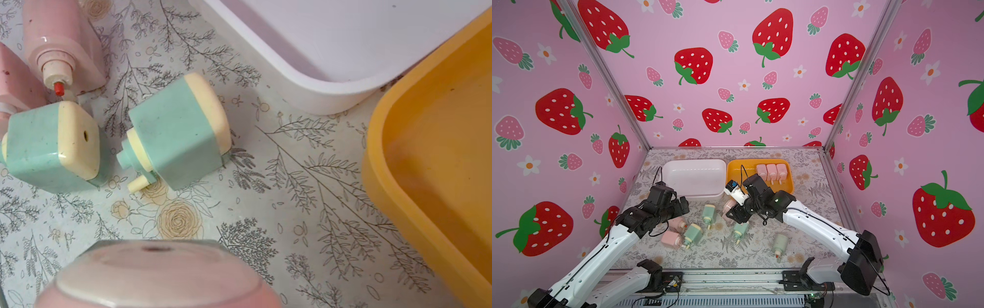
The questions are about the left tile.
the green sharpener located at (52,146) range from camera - 22.9 cm
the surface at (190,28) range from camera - 35.5 cm
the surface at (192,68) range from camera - 34.0 cm
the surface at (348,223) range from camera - 29.3 cm
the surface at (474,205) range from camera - 29.7 cm
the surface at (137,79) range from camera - 33.7 cm
